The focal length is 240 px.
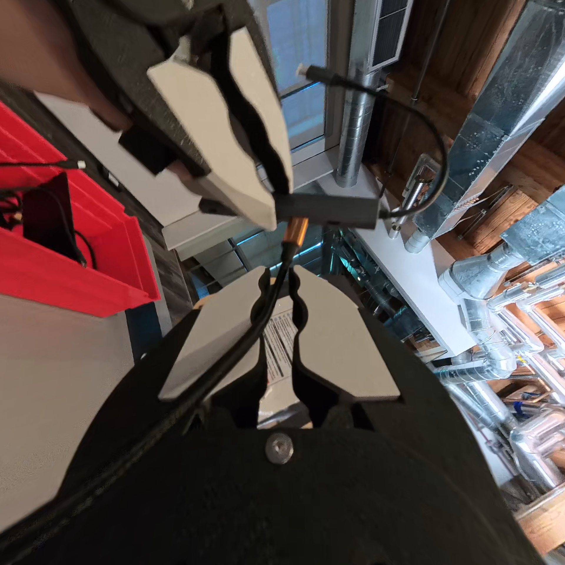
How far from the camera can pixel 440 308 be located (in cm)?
264.7

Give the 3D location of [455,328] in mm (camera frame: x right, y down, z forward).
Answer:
(1862, 497, 2544)

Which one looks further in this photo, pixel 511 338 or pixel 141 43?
pixel 511 338

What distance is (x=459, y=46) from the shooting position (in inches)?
81.67

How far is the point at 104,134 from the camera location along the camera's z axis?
230.1cm

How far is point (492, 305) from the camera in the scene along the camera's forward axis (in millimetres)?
2225

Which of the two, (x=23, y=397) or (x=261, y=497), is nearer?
(x=261, y=497)

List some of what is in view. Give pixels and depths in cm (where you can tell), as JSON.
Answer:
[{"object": "grey table", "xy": [46, 367], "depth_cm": 29.7}, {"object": "hub", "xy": [330, 211], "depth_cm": 14.3}, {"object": "black braided usb-c cable", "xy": [269, 305]}, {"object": "red bin", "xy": [76, 275], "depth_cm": 29.9}]

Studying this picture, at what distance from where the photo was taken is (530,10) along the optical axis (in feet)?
3.71

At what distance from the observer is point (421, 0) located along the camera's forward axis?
2.17 meters

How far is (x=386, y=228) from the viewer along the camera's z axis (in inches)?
123.71

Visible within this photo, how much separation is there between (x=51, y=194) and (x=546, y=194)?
8.921 ft

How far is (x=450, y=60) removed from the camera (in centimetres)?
218.5

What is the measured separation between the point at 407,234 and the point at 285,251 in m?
3.41

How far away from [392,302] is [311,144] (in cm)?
302.2

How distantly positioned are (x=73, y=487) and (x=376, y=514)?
5.9cm

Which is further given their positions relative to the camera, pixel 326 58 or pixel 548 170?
pixel 326 58

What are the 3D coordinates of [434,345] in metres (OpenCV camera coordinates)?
(2.362, 0.981, 3.683)
